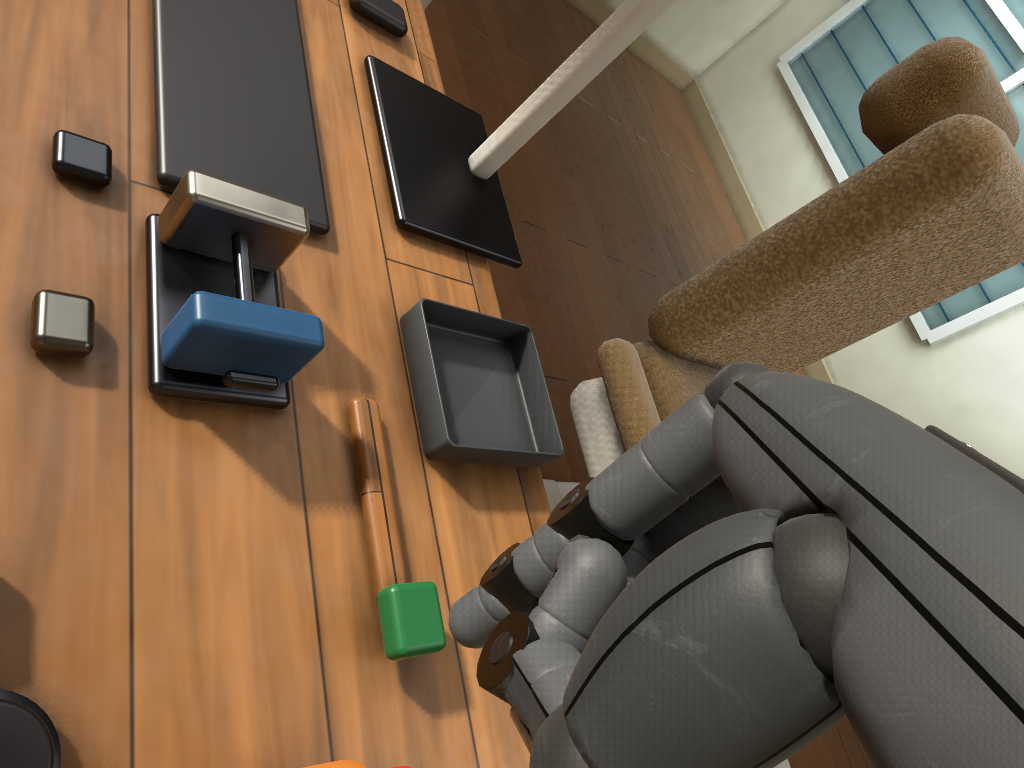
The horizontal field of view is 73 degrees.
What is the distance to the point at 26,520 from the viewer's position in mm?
461

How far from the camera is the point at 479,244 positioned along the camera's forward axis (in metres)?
0.942

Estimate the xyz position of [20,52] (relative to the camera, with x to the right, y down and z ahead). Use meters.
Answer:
(-0.436, -0.294, 0.612)

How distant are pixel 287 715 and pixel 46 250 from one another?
16.16 inches

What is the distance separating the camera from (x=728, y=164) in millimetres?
5153

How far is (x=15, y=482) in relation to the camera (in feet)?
1.528

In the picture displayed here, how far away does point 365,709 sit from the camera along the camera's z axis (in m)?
0.562

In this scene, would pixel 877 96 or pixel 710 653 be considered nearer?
pixel 710 653

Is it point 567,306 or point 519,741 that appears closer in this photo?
point 519,741

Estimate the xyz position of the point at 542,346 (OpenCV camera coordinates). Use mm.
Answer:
(114, -140, 2583)

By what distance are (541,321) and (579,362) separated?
22.5cm

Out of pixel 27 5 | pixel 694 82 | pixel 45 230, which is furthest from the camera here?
pixel 694 82

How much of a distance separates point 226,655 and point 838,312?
1358 mm

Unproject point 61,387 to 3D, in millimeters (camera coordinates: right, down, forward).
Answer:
(-335, 3, 512)

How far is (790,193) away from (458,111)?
14.348 ft

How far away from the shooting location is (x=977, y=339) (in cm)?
391.6

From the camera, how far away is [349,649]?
1.889ft

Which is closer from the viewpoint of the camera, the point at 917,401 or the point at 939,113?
the point at 939,113

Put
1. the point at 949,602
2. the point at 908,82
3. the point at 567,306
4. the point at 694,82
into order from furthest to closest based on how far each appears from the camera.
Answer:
the point at 694,82
the point at 567,306
the point at 908,82
the point at 949,602

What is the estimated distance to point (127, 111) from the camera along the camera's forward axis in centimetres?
66.3

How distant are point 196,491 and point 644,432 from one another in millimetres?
940

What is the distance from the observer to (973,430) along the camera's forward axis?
387.3 cm

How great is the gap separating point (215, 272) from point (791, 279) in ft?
3.453
